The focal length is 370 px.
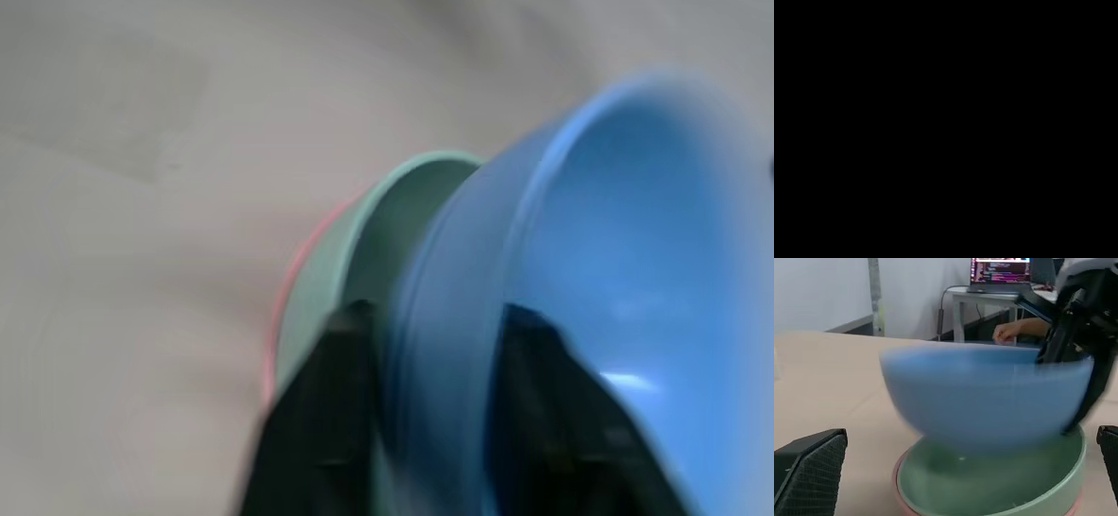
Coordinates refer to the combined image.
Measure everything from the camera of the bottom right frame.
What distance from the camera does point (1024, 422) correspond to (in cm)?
22.0

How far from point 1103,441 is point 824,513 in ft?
0.247

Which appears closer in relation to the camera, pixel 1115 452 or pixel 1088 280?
pixel 1115 452

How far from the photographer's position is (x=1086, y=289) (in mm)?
255

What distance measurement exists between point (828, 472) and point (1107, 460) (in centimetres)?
7.2

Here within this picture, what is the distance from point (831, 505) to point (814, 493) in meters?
0.013

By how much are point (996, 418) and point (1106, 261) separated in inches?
4.93

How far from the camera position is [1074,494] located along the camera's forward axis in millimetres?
226

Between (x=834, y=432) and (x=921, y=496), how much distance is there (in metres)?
0.194

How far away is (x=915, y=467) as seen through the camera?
285 millimetres

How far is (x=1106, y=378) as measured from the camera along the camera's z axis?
259 mm

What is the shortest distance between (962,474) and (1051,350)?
12.2cm

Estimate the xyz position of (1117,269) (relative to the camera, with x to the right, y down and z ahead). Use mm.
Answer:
(107, -73, 239)

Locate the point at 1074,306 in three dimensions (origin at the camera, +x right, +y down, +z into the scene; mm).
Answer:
(87, -54, 256)

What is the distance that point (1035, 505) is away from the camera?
204 millimetres

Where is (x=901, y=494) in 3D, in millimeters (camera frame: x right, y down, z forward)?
(-29, 70, 238)

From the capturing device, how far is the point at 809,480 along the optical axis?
7.5 centimetres

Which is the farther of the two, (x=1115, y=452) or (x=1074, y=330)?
(x=1074, y=330)

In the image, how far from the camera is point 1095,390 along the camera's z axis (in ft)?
0.837

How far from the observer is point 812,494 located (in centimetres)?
7.5
